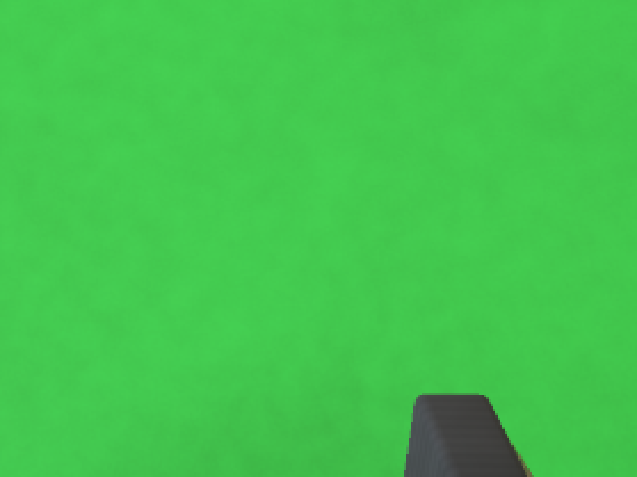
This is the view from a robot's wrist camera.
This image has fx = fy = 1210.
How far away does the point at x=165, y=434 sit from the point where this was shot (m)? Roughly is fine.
approximately 0.19m
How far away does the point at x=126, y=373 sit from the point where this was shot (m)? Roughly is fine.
approximately 0.20m
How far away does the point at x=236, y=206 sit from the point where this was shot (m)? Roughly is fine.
approximately 0.21m
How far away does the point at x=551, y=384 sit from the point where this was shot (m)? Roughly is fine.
approximately 0.20m
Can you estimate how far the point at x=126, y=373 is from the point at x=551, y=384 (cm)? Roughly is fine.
approximately 7cm
